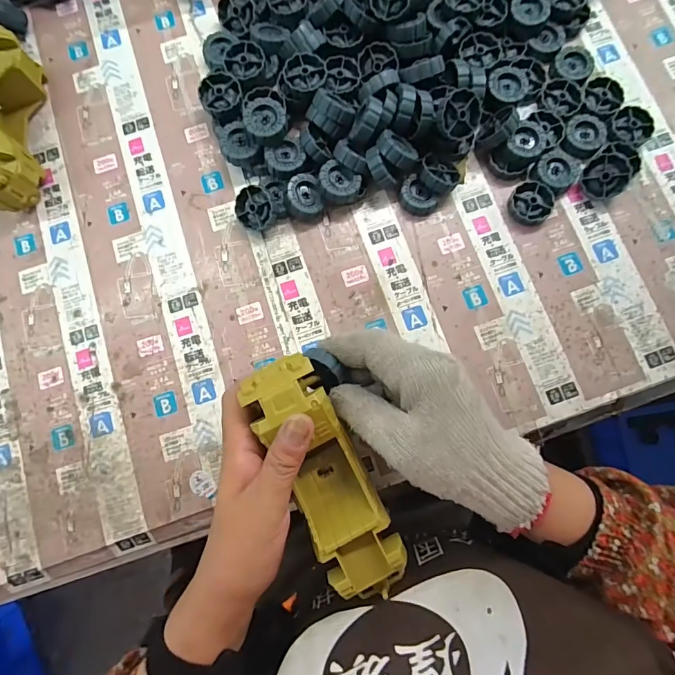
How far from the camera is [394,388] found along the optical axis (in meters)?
0.271

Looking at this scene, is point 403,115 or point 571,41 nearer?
point 403,115

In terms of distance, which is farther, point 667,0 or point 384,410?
point 667,0

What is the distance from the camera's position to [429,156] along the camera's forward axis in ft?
1.262

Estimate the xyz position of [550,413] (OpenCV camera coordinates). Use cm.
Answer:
(18.5, 6.6, 35.9)

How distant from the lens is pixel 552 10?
40.4cm

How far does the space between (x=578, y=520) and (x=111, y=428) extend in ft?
1.218

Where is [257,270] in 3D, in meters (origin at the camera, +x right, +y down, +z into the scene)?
(-0.074, -0.062, 0.382)

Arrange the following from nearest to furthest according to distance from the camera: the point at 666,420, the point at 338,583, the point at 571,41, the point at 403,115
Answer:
1. the point at 338,583
2. the point at 403,115
3. the point at 571,41
4. the point at 666,420

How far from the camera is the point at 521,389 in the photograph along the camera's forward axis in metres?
0.362

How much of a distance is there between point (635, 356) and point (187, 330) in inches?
15.86

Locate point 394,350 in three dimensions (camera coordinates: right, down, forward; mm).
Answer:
(37, 8, 270)

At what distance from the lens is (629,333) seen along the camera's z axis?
36.9cm

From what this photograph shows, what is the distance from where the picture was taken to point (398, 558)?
0.869 feet

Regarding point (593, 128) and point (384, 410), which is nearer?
point (384, 410)

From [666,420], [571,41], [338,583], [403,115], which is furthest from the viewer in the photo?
[666,420]

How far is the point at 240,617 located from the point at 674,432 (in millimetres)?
1088

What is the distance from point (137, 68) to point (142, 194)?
0.140 meters

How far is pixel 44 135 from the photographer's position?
41.8cm

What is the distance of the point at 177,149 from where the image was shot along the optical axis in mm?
405

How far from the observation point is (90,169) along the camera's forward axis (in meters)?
0.407

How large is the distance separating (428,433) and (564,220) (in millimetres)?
270

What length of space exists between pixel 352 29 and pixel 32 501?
0.523 meters
